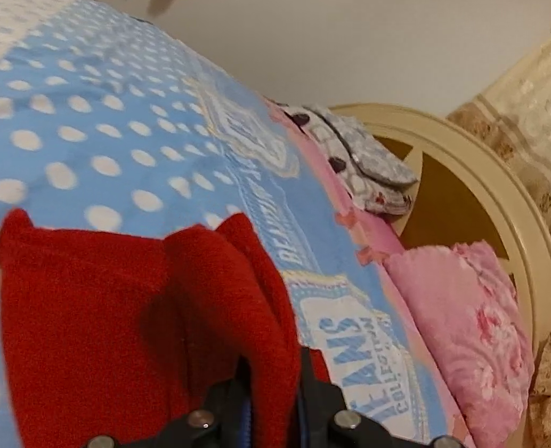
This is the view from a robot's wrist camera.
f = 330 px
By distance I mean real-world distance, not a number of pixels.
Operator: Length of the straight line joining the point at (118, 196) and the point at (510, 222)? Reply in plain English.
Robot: Straight-line distance, the point at (118, 196) to the point at (510, 222): 1.098 m.
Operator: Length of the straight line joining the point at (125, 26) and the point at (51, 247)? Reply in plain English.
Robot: Straight-line distance, the point at (125, 26) to the point at (51, 247): 0.745 m.
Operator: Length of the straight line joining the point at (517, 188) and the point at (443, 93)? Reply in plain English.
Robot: Straight-line distance, the point at (517, 188) to the point at (443, 93): 0.560 m.
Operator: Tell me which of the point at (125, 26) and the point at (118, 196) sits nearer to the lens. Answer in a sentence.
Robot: Between the point at (125, 26) and the point at (118, 196), the one closer to the camera is the point at (118, 196).
